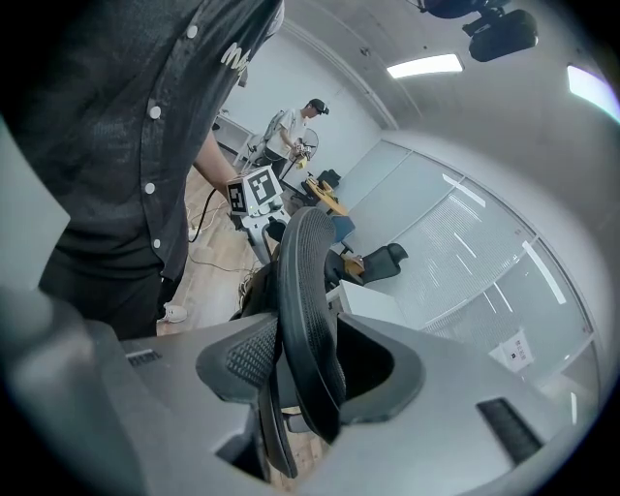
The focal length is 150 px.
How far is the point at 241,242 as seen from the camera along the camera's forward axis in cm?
146.6

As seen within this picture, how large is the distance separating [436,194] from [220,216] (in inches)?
100.88

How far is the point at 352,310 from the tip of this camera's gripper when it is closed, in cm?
82.8

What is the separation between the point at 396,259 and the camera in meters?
1.426

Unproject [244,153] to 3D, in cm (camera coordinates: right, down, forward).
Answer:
(-130.0, -179.8, 244.5)

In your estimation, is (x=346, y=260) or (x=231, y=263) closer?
(x=231, y=263)

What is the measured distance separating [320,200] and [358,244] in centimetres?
96.7

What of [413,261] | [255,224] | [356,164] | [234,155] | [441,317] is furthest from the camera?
[356,164]

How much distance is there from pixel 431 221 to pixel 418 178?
2.366ft

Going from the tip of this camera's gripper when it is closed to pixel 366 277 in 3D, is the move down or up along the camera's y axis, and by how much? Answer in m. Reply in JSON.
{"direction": "down", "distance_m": 0.299}

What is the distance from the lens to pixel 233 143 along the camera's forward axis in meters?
2.409

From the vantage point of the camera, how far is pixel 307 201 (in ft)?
9.998

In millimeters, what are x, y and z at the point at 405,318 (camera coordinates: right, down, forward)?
(975, 754, 1275)

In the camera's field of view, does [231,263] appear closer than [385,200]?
Yes

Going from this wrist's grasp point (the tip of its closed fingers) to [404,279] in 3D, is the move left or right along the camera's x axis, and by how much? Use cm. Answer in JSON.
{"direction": "right", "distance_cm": 104.1}

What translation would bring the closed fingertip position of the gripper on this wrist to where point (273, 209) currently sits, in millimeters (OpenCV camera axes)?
(-69, -126, 182)

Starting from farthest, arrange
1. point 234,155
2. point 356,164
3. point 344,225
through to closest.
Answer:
point 356,164, point 234,155, point 344,225

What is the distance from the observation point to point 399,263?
1.548 m

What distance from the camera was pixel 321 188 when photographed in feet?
7.968

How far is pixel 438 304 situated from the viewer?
42.34 inches

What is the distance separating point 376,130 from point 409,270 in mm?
3055

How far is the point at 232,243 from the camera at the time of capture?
1.387m

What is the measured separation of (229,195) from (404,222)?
77.67 inches

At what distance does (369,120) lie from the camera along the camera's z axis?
245.8 cm

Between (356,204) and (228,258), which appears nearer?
(228,258)

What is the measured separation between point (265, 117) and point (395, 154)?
2563 mm

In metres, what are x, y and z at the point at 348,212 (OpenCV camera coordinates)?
(0.679, -0.604, 2.606)
